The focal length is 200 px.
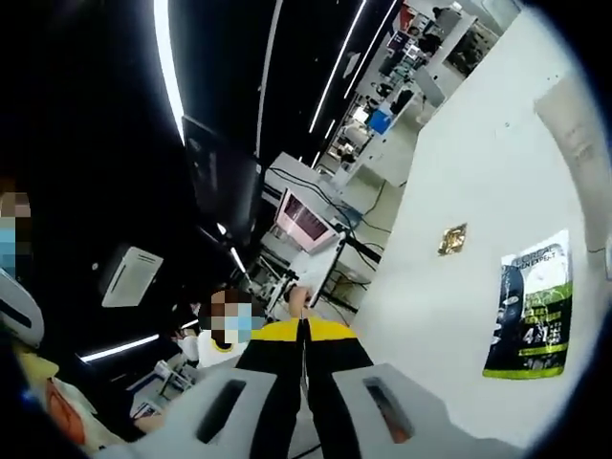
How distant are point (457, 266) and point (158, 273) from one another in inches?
151.21

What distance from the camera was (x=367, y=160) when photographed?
2.795 meters

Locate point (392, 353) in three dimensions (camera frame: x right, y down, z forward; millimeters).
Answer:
(163, 225, 293)

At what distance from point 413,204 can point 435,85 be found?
1558 mm

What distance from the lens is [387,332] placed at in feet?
1.148

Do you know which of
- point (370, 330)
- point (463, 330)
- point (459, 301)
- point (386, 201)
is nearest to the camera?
point (463, 330)

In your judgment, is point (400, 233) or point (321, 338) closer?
point (321, 338)

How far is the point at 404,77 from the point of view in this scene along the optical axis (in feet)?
12.324

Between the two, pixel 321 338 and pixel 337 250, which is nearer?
pixel 321 338

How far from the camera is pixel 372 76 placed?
14.552 ft

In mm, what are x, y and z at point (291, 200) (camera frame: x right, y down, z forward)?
(-42, -104, 702)

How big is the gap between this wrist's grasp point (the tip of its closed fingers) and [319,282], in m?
0.488

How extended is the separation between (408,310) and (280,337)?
347mm

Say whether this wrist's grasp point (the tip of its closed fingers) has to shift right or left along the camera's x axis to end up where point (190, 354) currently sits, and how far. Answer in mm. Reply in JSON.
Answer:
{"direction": "left", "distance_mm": 159}

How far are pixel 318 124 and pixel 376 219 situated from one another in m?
3.620

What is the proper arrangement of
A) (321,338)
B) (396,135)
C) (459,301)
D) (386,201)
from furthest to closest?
(386,201), (396,135), (459,301), (321,338)

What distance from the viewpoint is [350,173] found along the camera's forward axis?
352.3 centimetres

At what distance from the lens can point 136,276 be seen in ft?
6.631

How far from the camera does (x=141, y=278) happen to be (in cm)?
214.6

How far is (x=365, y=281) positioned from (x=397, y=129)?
194.9cm

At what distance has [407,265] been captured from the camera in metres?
0.434

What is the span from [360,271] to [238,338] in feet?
6.667

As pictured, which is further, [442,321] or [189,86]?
[189,86]

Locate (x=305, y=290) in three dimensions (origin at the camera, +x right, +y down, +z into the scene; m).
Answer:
(0.007, 0.184, 0.600)

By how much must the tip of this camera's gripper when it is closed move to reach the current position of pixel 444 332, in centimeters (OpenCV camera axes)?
(19.9, 9.7, 9.1)

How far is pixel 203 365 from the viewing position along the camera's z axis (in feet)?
0.582

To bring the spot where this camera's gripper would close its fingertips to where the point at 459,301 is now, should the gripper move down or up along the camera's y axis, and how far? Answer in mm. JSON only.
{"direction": "down", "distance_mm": 53}
